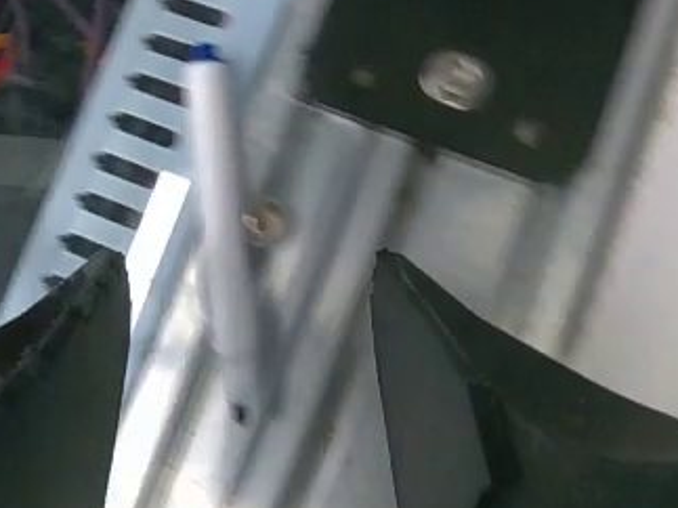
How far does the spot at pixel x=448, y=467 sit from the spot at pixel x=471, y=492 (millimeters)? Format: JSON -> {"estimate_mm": 10}
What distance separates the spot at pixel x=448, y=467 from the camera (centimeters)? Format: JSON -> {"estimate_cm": 9.4}
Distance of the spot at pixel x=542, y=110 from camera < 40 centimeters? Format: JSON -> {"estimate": true}
